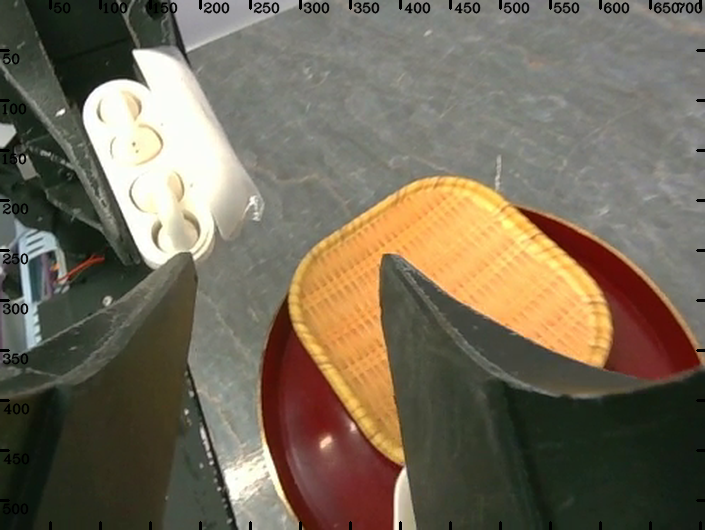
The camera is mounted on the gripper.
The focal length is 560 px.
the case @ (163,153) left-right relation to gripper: left
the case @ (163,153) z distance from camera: 17 centimetres
